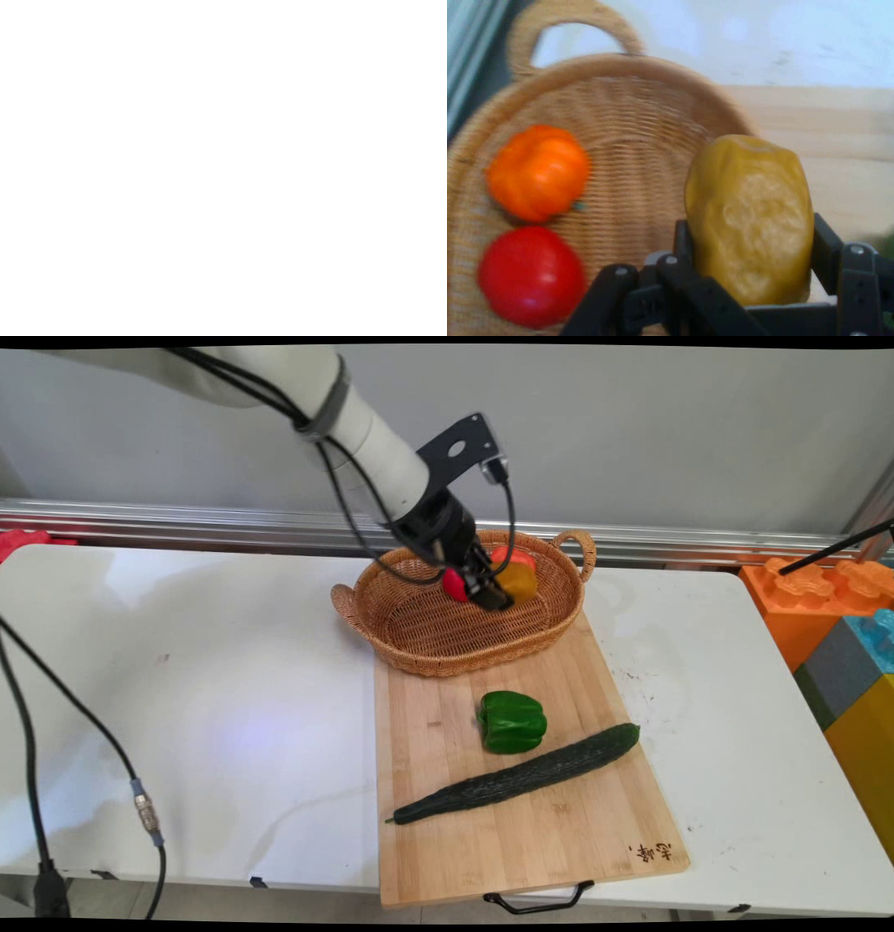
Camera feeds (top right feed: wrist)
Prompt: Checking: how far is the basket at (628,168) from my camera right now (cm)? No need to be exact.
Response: 37 cm

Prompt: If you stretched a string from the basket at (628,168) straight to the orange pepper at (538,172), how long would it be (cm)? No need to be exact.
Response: 8 cm

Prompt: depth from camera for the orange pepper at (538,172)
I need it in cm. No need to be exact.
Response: 31 cm

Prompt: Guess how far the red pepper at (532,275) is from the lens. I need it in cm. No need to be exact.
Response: 29 cm

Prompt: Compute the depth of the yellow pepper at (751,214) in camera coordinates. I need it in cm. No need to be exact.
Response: 15 cm

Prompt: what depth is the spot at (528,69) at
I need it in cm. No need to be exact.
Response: 33 cm

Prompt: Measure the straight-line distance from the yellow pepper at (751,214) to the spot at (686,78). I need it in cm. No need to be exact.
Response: 20 cm

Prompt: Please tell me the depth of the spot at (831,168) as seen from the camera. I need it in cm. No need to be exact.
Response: 36 cm

